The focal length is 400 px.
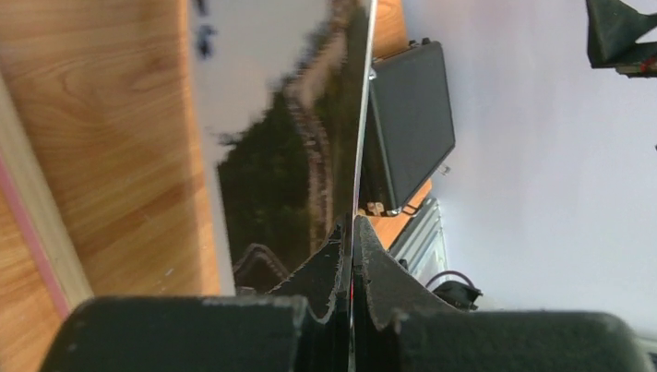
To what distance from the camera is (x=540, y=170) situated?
28.54 inches

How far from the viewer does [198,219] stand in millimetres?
360

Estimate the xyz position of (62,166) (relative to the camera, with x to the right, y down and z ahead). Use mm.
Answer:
(-174, -13, 271)

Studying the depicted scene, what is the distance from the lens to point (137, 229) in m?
0.314

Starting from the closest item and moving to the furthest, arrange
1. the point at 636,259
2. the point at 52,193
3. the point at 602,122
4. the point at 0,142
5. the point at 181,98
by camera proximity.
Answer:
the point at 0,142, the point at 52,193, the point at 181,98, the point at 602,122, the point at 636,259

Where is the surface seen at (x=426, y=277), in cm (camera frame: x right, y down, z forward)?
(20.6, 19.1, 82.6)

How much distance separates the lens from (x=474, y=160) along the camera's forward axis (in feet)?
2.572

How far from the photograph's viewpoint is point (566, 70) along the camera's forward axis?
2.075ft

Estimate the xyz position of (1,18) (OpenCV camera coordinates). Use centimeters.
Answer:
(-19.1, -9.8, 24.3)

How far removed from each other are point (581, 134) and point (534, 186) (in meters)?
0.131

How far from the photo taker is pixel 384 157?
52.2cm

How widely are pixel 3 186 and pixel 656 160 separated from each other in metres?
0.820

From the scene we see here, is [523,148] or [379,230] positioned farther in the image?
[523,148]

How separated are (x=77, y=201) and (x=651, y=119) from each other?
2.508 feet

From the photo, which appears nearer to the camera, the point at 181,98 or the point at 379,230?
the point at 181,98

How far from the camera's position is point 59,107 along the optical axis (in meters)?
0.269

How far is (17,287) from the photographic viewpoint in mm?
254

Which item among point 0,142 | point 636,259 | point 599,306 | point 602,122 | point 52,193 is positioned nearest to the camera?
point 0,142

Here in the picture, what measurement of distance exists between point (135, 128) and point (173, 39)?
8.3cm

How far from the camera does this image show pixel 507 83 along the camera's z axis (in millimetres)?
689

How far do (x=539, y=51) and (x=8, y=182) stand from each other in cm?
70.9

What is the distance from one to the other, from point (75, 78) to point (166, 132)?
0.074 meters

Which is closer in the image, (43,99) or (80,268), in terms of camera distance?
(43,99)
